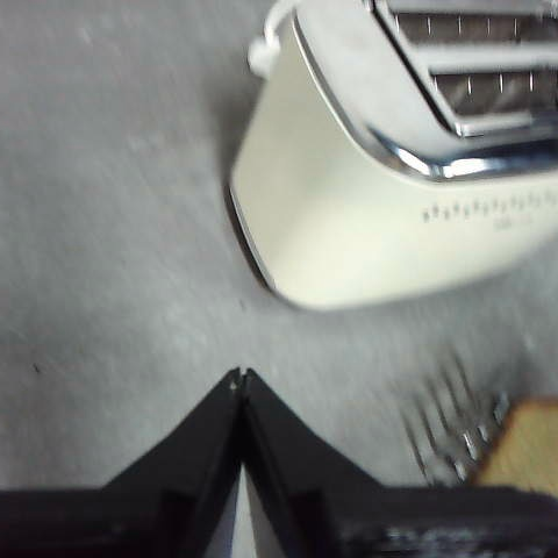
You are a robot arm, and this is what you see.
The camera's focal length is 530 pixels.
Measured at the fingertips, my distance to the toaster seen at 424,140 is 18.4 cm.
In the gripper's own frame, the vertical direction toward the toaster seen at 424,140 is up.
